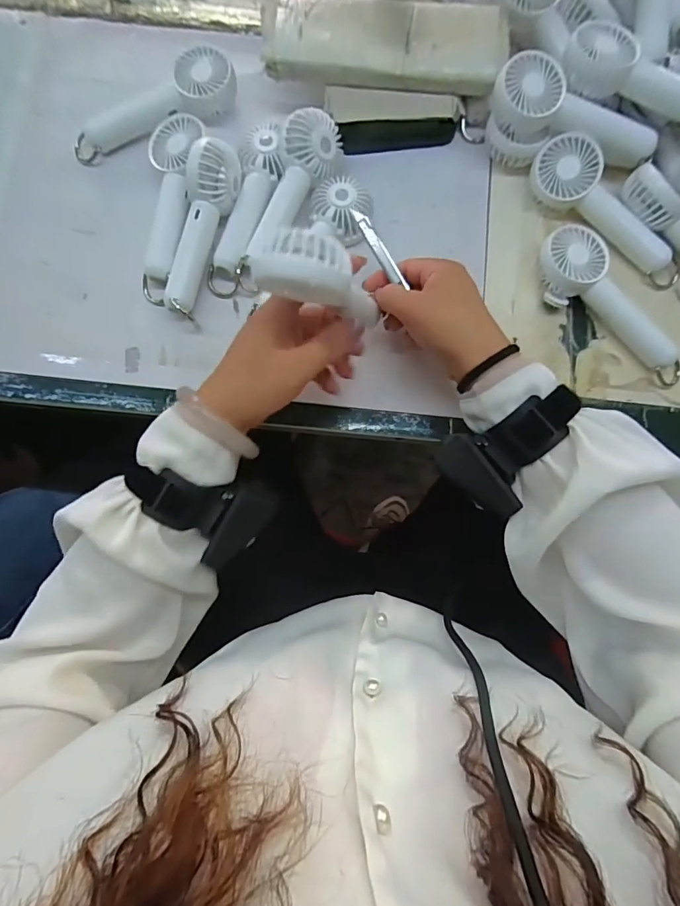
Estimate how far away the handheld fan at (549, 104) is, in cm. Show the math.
Opposite edges: (494, 82), (657, 136)
True size ≈ 14.6 cm
Apparent size = sqrt((657 - 494)^2 + (136 - 82)^2) = 172 px
Focal length ≈ 440 px
Distance = focal length * true size / apparent size = 440 * 14.6 / 172 = 37.3 cm
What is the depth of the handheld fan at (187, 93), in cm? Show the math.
Opposite edges: (76, 140), (237, 85)
True size ≈ 16.1 cm
Apparent size = sqrt((237 - 76)^2 + (140 - 85)^2) = 170 px
Distance = focal length * true size / apparent size = 440 * 16.1 / 170 = 41.7 cm
